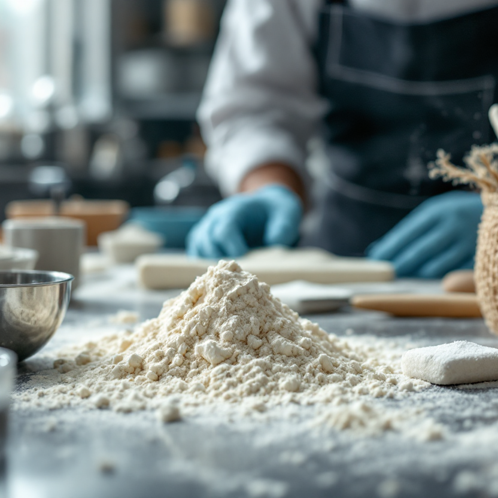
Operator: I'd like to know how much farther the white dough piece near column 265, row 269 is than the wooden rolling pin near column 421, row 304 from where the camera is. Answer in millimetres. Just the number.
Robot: 128
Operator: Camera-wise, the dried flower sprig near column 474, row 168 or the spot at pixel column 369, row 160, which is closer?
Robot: dried flower sprig near column 474, row 168
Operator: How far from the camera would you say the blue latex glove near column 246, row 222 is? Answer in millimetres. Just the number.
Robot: 1150
